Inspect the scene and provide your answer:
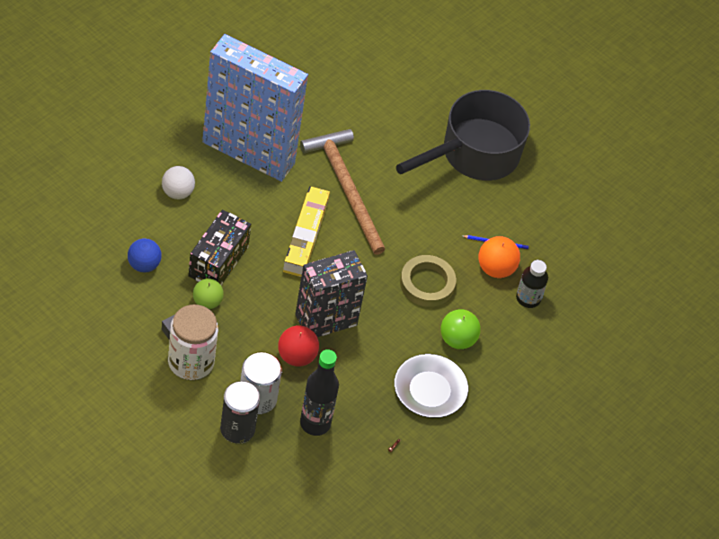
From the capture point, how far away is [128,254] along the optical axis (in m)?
4.133

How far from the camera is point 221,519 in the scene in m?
3.866

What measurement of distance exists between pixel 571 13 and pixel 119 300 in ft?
4.172

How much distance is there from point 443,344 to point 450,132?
47.9 cm

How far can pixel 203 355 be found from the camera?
13.001ft

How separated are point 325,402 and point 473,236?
23.21 inches

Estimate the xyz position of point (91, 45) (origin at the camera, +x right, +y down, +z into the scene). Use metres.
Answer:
(-0.571, -0.477, 4.481)

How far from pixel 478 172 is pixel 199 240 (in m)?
0.629

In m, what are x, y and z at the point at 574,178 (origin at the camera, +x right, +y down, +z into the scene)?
(0.452, -0.192, 4.426)

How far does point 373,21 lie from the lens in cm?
461.5

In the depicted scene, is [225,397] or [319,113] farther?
[319,113]

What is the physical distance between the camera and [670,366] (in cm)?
417.9

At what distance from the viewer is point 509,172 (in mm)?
4401

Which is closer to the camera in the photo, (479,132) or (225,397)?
(225,397)

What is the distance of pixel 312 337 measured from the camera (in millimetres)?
4039

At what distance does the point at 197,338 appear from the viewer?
392.2cm
